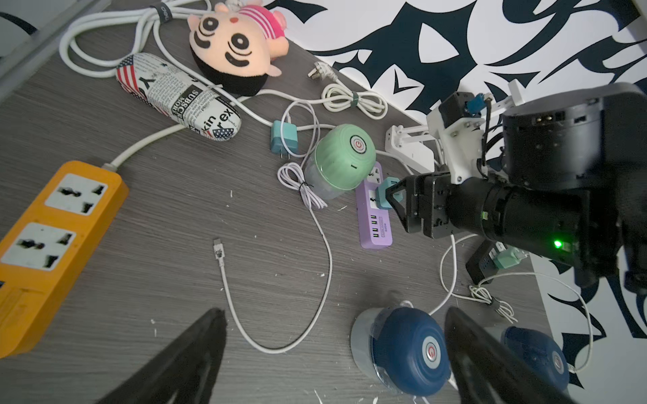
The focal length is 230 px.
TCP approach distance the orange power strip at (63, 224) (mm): 113
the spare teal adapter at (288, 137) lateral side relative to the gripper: left
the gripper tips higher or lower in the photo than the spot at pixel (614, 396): higher
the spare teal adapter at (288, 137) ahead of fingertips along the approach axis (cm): 31.2
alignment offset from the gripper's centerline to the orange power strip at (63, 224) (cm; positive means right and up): (-24.7, -3.0)
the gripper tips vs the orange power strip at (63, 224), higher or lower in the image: lower
